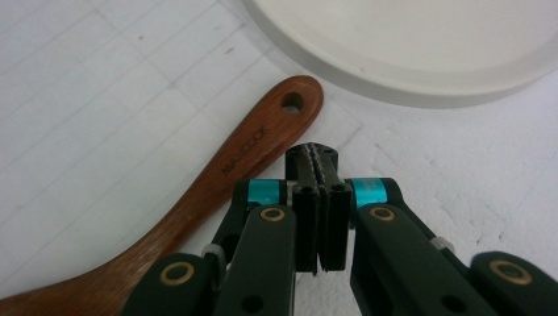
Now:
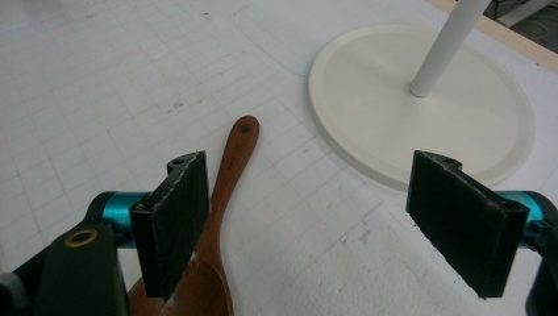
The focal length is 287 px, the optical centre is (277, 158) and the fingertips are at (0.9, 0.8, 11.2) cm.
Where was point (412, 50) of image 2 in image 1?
out of view
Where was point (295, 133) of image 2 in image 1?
[210, 22]
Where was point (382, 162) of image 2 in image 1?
[361, 58]
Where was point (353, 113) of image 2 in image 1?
out of view
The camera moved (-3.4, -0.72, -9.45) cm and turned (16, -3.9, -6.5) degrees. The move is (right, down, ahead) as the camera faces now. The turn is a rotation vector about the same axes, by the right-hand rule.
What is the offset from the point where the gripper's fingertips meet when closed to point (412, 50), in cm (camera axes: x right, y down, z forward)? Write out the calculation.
Same point in image 1: out of view, so can't triangulate
Estimated depth: about 29.6 cm
Right of the camera: about 14.0 cm
Down from the camera: about -11.3 cm
From the fingertips = (right, down, depth) - fingertips = (14.0, -11.3, 29.6) - (0.9, 0.8, 11.2) = (13.1, -12.1, 18.4) cm
Is that point where the fingertips would close? no
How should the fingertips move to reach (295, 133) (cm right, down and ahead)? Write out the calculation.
Same point in image 1: (210, 22)
Lens distortion: small
Corrected for the turn = (210, 22) rotated by (-16, 3.9, 6.5) degrees = (245, 107)
Parallax in x = 245 - 295 = -50 px
Pixels from centre = 245 - 277 = -32 px
Depth = (focal length * move right - pixels from centre * move ahead) / parallax = (287 * (-3.4) - (-32) * (-9.45)) / (-50) = (-975.8 - 302.4) / (-50) = -1278.2 / (-50) = 25.6 cm
Right of the camera = (x - centre x) * depth / focal length = (295 - 277) * 25.6 / 287 = 1.6 cm
Down from the camera = (y - centre y) * depth / focal length = (133 - 158) * 25.6 / 287 = -2.2 cm
From the fingertips = (right, down, depth) - fingertips = (1.6, -2.2, 25.6) - (0.9, 0.8, 11.2) = (0.7, -3.0, 14.4) cm
Is that point where the fingertips would close? no
